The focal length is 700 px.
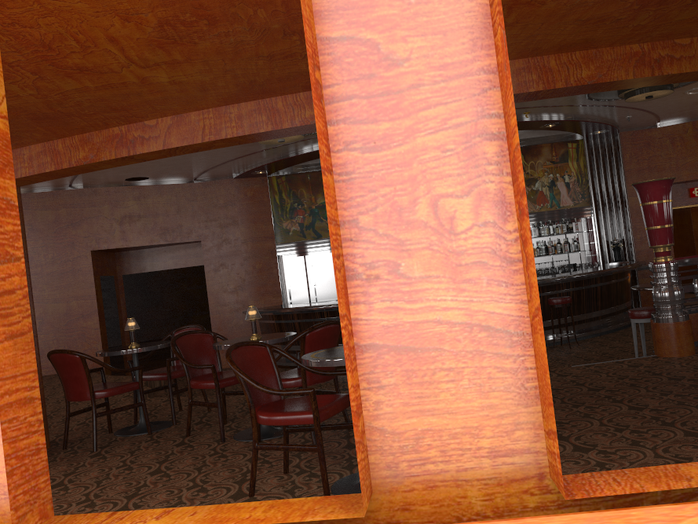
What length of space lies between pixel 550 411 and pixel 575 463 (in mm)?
2374

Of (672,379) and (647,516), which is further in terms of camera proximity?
(672,379)

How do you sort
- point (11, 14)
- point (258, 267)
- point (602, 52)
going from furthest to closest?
point (258, 267) > point (602, 52) > point (11, 14)

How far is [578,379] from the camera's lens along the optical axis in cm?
583

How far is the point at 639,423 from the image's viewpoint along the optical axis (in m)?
4.26

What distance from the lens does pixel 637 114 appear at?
39.3 ft

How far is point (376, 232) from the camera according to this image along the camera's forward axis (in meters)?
1.67

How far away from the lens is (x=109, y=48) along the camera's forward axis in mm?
3073

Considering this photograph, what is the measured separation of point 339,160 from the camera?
167 cm

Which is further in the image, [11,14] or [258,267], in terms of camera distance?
[258,267]

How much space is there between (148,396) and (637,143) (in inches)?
405

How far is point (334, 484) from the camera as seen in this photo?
3.78 meters

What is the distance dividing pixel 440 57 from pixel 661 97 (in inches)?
369

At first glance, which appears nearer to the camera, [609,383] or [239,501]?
[239,501]

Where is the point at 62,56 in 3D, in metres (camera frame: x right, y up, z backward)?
(-1.27, 0.91, -3.10)

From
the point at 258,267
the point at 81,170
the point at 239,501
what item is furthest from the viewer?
the point at 258,267

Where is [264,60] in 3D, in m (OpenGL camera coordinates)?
(-0.43, 1.01, -3.51)

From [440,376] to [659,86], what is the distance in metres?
9.05

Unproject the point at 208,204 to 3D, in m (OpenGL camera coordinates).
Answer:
(-2.67, 1.09, -13.24)

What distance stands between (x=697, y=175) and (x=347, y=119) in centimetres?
1337

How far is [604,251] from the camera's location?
13559 millimetres

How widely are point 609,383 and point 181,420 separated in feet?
12.0

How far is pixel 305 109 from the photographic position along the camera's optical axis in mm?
4202
